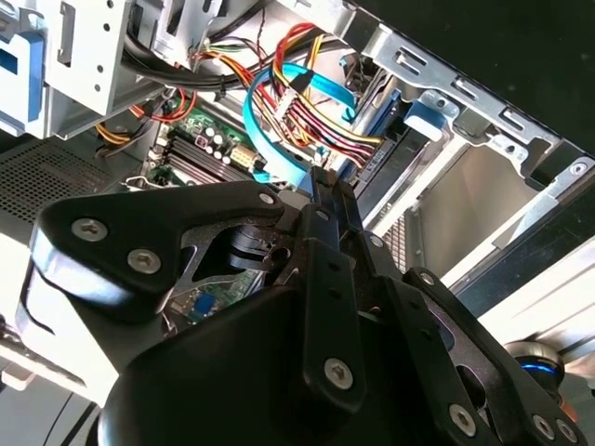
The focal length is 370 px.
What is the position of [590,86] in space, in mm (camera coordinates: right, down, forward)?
(99, -45, 123)

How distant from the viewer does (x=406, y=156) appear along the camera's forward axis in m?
0.172

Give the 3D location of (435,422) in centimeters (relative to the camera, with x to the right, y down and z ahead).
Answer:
(2.4, 3.5, 6.3)

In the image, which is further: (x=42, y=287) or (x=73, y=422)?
(x=73, y=422)

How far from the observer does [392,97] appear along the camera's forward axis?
0.541 ft

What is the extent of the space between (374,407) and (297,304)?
0.026 meters

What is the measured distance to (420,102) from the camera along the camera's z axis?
0.505 ft

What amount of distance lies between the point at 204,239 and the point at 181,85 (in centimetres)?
19.7

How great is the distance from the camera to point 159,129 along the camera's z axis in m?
0.346

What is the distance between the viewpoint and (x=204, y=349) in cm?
6.5

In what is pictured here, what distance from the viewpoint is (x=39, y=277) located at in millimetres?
70

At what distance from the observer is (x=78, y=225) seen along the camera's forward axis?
0.240 ft

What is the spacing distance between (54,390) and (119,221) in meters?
1.547

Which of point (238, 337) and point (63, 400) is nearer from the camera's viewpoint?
point (238, 337)

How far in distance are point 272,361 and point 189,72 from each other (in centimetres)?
24.6

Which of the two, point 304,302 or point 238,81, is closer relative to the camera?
point 304,302

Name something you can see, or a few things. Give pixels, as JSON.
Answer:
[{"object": "blue flat cable", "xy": [249, 115]}]

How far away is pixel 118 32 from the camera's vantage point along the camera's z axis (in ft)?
0.530
